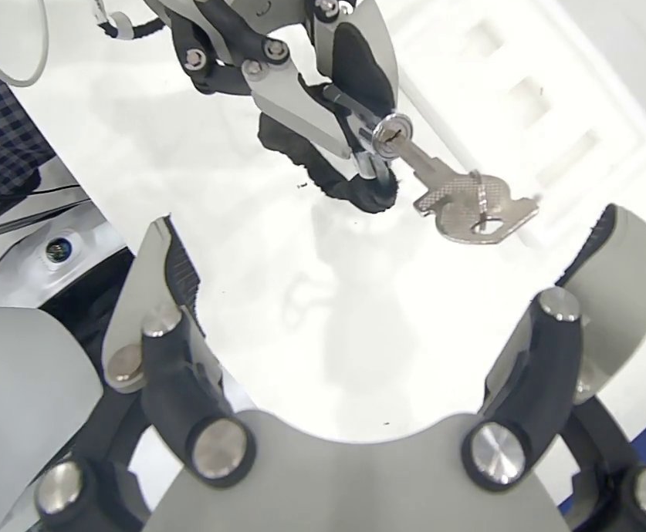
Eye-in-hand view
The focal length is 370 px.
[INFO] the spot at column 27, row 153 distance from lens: 57.9 cm
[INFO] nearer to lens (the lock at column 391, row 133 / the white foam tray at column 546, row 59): the lock
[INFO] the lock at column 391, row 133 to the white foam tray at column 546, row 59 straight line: 37.6 cm
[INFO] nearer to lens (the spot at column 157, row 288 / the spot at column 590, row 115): the spot at column 157, row 288
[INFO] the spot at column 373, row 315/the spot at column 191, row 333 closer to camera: the spot at column 191, row 333
